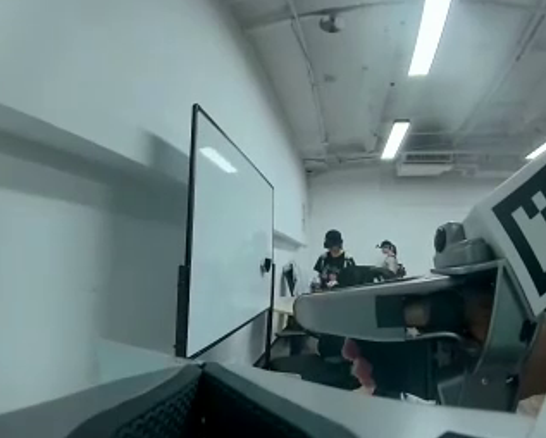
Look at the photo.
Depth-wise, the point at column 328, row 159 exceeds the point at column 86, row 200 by 439.3 centimetres.
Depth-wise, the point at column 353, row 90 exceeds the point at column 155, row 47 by 243.3 centimetres.
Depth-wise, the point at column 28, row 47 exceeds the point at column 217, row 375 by 28.1 centimetres.
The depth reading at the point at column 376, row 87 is 322.5 centimetres.
